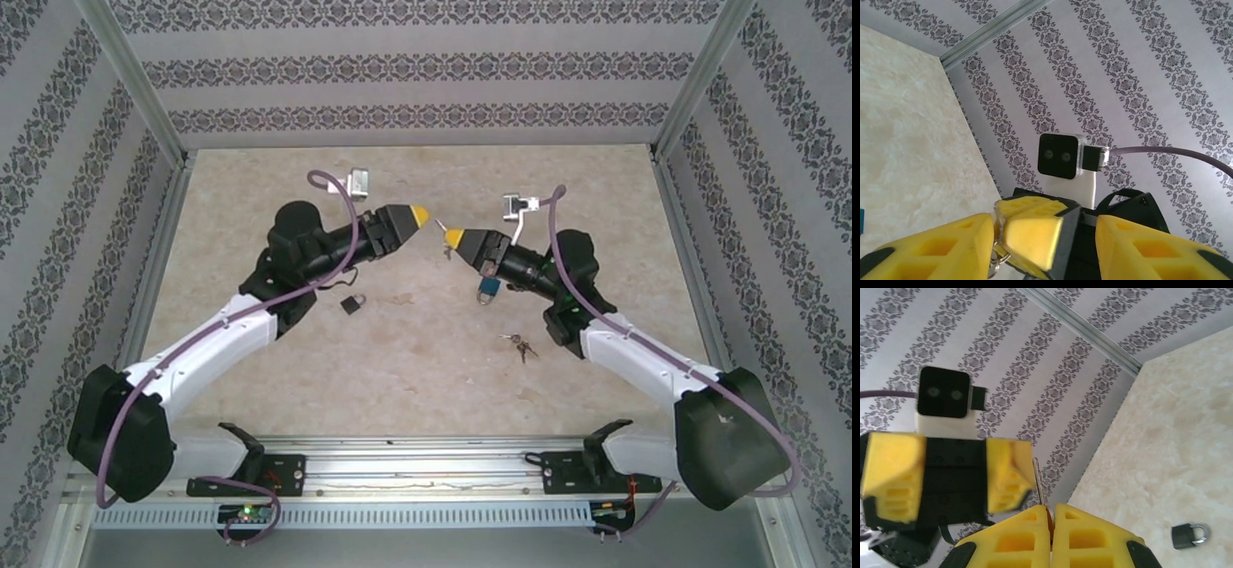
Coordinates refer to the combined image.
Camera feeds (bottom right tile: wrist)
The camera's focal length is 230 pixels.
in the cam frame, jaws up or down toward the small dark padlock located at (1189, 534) Down
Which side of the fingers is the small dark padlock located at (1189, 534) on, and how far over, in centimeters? 20.2cm to the right
